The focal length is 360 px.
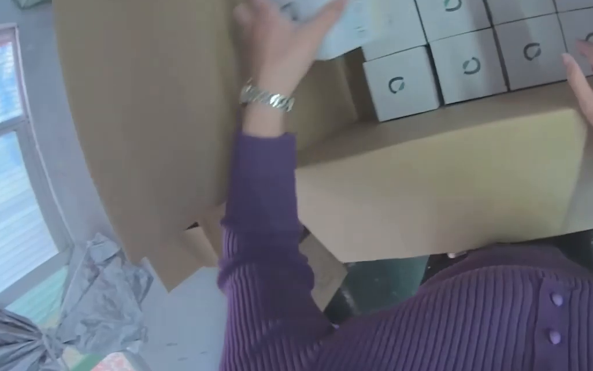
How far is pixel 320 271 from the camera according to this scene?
1545mm

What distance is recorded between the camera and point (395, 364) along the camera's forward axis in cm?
19.8

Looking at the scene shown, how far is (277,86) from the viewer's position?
1.128ft

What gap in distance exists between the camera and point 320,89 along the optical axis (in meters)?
0.669

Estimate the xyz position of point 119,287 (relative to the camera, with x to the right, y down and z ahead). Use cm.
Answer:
(-61.6, 33.0, 106.6)

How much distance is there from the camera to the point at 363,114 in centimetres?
75.8

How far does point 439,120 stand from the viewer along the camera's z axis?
52.8 centimetres

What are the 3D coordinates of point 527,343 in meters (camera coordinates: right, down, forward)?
(0.144, 0.108, 0.181)

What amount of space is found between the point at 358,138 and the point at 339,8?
1.040 feet

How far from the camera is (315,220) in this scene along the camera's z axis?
0.550 m

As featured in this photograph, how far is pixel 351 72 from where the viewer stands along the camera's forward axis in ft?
2.458

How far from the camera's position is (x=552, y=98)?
40.8 cm

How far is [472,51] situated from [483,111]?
4.25 inches

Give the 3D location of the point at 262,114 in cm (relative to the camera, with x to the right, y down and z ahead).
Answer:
(-3.5, -6.9, 35.1)
